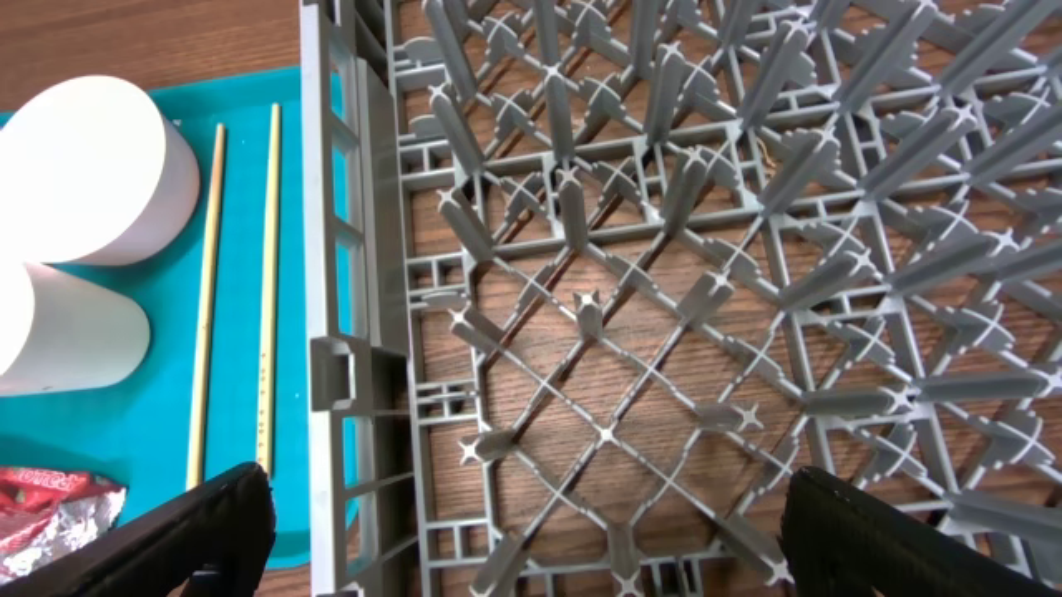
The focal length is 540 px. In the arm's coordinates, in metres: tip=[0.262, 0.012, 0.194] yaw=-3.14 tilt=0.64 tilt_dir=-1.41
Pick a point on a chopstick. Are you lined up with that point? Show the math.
Chopstick: pixel (201, 373)
Going straight down, the gripper lands at: (569, 436)
Offset right in the picture ~ -0.222 m
Offset up in the picture ~ 0.032 m
Picture right, in the arm's axes = (cos(yaw), sin(yaw)) = (cos(-3.14), sin(-3.14)) = (-1.000, -0.002)
Picture up, in the arm's axes = (-sin(yaw), cos(yaw)) = (0.002, -1.000)
Move = offset right * picture right + offset up * picture up = -0.222 * (-1.000, -0.002) + 0.032 * (0.002, -1.000) = (0.222, -0.032) m
New position = tip + move = (0.262, 0.012) + (0.222, -0.032) = (0.484, -0.020) m
Length of the move = sqrt(0.222**2 + (-0.032)**2) = 0.224 m
Lined up (within 0.02 m)? 0.224 >= 0.02, so no
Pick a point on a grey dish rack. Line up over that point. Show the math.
Grey dish rack: pixel (964, 121)
Going straight down, the gripper lands at: (569, 436)
Offset right in the picture ~ 0.159 m
Offset up in the picture ~ 0.126 m
Picture right, in the arm's axes = (cos(yaw), sin(yaw)) = (cos(-3.14), sin(-3.14)) = (-1.000, -0.002)
Picture up, in the arm's axes = (-sin(yaw), cos(yaw)) = (0.002, -1.000)
Move = offset right * picture right + offset up * picture up = 0.159 * (-1.000, -0.002) + 0.126 * (0.002, -1.000) = (-0.159, -0.126) m
New position = tip + move = (0.262, 0.012) + (-0.159, -0.126) = (0.103, -0.114) m
Length of the move = sqrt((-0.159)**2 + (-0.126)**2) = 0.203 m
Lined up to begin with (within 0.02 m)? 0.203 >= 0.02, so no
